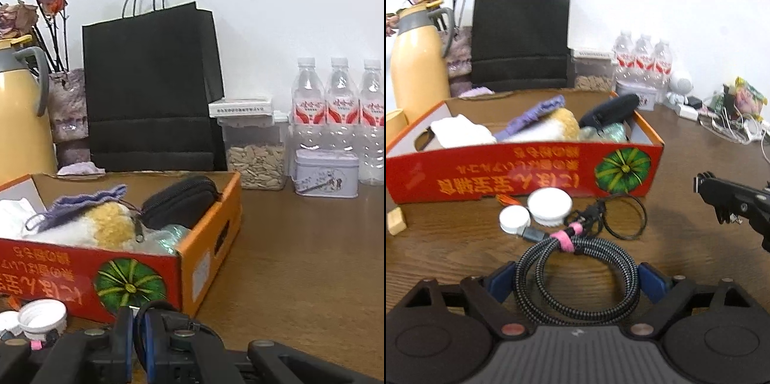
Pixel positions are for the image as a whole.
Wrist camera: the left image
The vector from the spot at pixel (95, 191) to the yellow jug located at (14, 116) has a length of 8.7 inches.
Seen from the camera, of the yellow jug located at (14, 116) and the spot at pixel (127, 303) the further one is the yellow jug located at (14, 116).
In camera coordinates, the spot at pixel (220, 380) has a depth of 2.6 inches.
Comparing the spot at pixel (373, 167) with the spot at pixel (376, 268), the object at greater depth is the spot at pixel (373, 167).
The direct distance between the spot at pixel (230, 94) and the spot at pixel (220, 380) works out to 27.0 inches.
